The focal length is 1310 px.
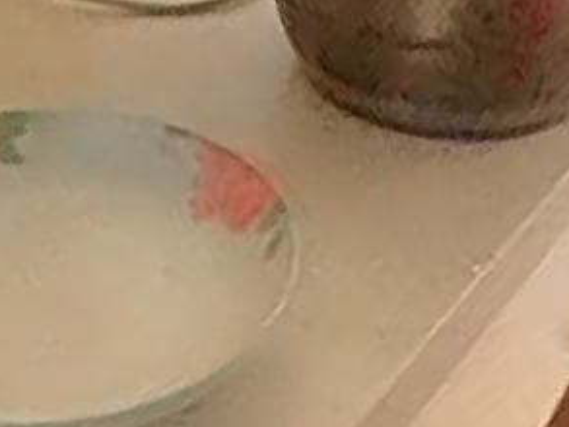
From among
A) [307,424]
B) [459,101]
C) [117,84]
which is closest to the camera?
[307,424]

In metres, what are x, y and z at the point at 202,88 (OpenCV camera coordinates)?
(-0.053, -0.082, 0.852)

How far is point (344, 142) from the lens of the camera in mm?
702

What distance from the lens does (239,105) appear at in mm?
875

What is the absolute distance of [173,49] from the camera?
0.828 m

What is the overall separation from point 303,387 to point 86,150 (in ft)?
0.566

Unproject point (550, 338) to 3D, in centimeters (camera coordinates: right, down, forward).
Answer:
(19.7, 9.3, 97.2)

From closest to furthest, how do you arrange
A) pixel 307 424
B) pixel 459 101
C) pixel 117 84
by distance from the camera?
1. pixel 307 424
2. pixel 459 101
3. pixel 117 84

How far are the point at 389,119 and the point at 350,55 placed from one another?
40mm

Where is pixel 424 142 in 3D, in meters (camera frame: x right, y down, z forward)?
(0.075, -0.038, 0.700)

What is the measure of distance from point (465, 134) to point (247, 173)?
15.0cm

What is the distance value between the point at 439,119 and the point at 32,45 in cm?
24.6

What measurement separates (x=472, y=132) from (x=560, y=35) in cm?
7.2

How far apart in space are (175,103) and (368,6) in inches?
8.26

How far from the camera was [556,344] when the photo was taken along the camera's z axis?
97.4 centimetres

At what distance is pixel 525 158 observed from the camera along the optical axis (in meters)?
0.697

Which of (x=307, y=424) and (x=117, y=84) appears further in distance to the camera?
(x=117, y=84)

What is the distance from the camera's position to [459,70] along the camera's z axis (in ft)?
2.191

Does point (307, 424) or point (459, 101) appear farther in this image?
point (459, 101)

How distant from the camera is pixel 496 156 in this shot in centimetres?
70.2

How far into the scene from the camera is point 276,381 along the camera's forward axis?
0.546 meters

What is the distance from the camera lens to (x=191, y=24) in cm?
82.7
